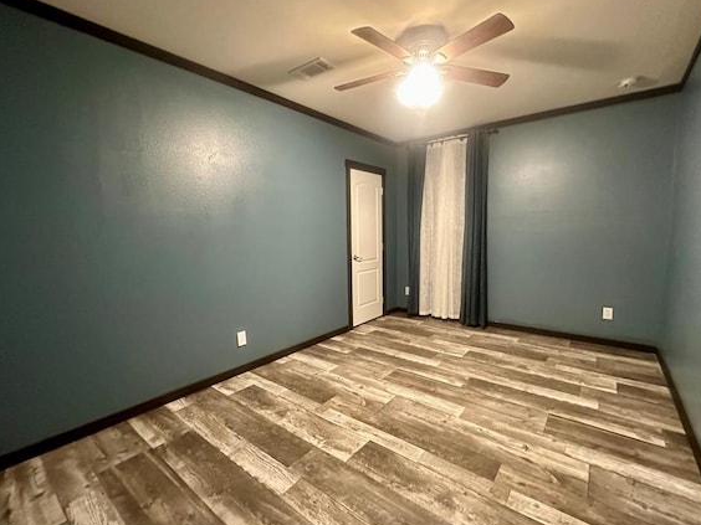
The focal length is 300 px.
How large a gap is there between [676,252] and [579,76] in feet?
5.42

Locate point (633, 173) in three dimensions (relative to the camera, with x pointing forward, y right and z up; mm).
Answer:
(2934, 2765, 872)

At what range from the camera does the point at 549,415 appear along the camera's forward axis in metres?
1.99

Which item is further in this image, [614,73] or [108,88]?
[614,73]

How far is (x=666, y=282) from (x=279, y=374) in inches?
142

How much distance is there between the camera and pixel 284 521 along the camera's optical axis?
1.31 metres

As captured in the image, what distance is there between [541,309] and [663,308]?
39.6 inches

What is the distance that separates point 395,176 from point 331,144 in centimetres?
140

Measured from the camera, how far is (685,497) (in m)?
1.36

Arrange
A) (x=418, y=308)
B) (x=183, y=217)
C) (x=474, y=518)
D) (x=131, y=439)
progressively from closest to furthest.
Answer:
(x=474, y=518)
(x=131, y=439)
(x=183, y=217)
(x=418, y=308)

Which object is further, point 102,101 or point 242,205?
point 242,205

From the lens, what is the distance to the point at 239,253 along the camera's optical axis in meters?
2.67

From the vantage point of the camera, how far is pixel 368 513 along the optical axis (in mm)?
1337

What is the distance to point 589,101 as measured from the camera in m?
3.00

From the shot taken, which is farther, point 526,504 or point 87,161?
point 87,161

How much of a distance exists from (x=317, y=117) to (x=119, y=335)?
265 centimetres

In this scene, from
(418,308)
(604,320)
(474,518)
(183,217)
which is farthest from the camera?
(418,308)

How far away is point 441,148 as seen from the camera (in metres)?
4.05

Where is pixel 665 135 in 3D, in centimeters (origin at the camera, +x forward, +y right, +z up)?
(278, 292, 117)

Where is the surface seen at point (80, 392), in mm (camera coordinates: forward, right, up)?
(1865, -1639, -793)

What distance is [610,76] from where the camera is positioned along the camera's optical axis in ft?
8.15

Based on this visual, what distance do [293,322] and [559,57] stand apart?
3.15 metres

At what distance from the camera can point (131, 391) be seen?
2.07 meters
